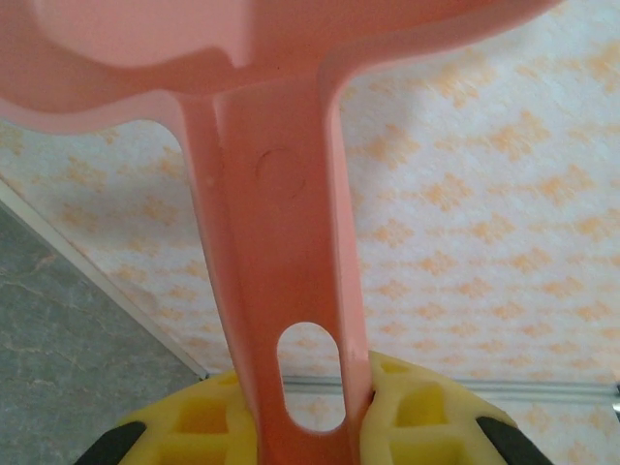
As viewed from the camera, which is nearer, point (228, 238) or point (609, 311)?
point (228, 238)

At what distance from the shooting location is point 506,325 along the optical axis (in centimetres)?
67.8

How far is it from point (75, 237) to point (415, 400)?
614mm

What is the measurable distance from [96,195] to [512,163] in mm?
500

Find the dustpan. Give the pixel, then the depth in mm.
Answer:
(280, 243), 70 mm

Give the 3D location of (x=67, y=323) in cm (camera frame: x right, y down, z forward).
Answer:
(-34.6, 13.0, 55.0)

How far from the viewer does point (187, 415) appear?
70 millimetres

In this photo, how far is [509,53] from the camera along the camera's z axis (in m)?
0.314

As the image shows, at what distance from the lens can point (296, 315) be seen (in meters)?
0.074

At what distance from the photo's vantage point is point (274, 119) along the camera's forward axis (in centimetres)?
6.5

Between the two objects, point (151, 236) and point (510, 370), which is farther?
point (510, 370)

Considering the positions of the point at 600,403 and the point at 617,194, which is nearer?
the point at 617,194

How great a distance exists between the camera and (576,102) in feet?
1.119

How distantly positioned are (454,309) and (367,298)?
0.151 meters

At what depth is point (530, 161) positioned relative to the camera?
39.6cm

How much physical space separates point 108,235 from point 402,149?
434mm

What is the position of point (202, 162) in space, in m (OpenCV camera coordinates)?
(-0.017, -0.012, 0.063)

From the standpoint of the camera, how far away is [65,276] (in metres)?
0.549
